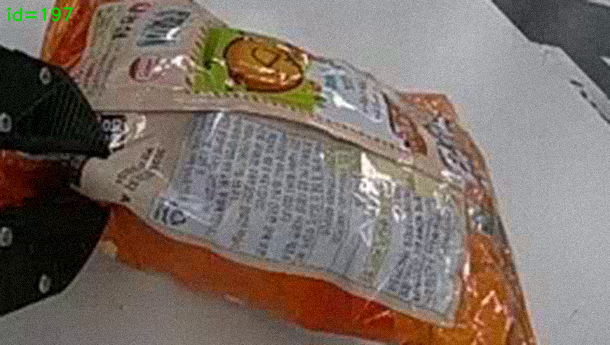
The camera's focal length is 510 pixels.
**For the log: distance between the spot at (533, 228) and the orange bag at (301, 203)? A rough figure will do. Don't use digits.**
Twenty-two centimetres

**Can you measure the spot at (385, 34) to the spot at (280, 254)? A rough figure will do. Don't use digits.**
Thirty-four centimetres

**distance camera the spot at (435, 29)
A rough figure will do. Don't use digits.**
Fifty-two centimetres

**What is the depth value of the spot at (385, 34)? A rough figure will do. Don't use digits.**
Forty-seven centimetres

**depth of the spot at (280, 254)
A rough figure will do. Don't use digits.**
Eighteen centimetres

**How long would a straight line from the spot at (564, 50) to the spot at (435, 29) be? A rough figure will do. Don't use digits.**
Two hundred eighty-one centimetres

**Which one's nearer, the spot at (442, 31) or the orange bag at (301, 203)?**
The orange bag at (301, 203)

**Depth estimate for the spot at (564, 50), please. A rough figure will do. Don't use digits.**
Two hundred ninety-five centimetres

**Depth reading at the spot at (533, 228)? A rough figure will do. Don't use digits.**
Thirty-four centimetres

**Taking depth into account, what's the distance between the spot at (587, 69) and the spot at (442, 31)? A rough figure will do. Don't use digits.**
Two hundred seventy-seven centimetres

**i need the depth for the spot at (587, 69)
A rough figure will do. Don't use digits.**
Two hundred eighty-eight centimetres

